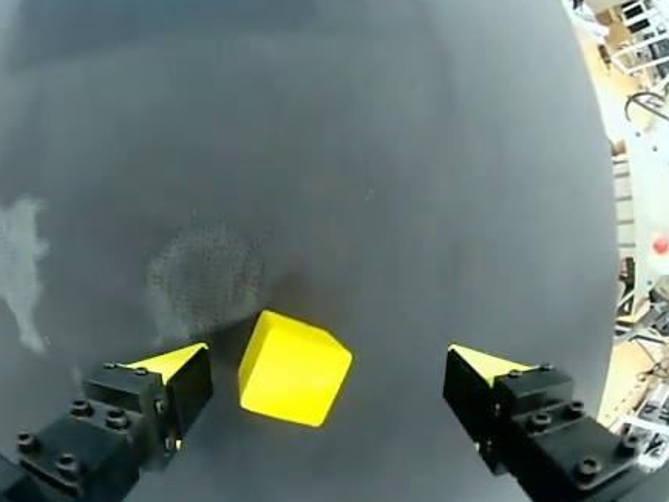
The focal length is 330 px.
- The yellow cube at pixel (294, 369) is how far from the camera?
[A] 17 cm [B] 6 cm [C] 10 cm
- C
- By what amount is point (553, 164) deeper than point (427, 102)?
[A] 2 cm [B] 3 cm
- B
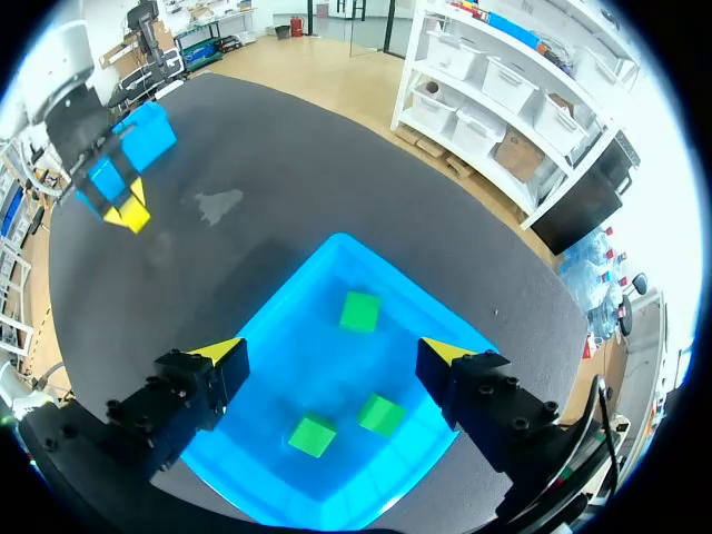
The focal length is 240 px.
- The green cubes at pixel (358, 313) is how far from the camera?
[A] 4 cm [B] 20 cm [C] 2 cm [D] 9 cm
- B
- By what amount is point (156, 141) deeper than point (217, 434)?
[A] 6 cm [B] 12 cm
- B
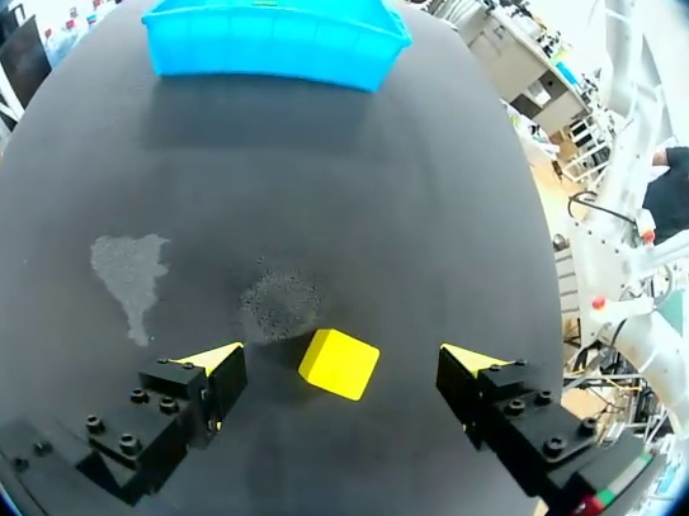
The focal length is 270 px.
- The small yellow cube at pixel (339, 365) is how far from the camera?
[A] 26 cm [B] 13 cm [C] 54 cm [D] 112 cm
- B
